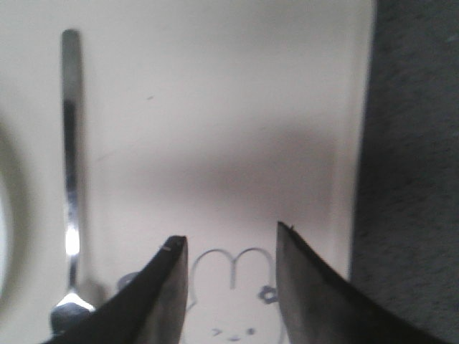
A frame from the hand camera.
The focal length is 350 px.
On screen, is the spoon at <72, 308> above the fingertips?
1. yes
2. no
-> 2
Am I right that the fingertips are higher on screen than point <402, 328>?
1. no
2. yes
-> 2
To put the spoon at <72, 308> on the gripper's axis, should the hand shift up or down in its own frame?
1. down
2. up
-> 1
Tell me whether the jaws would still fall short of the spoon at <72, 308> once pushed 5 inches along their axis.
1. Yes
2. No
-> 2
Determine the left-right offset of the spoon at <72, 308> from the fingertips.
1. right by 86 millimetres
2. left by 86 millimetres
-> 2
